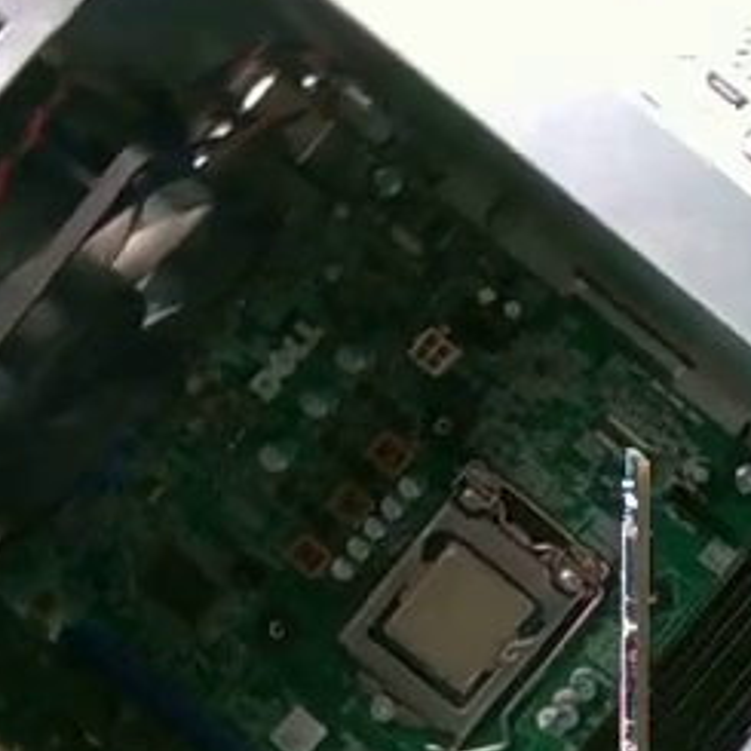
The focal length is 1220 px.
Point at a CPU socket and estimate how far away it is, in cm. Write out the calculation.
Position in the image: (491, 590)
Endpoints: (399, 704), (545, 519)
Size in the image = sqrt((545 - 399)**2 + (704 - 519)**2) = 236 px
Real size ~ 6.6 cm
Depth = focal length * real size / size in the image = 1220 * 6.6 / 236 = 34.1 cm
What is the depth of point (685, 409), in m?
0.343
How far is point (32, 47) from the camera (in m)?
0.188
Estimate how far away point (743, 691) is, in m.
0.332
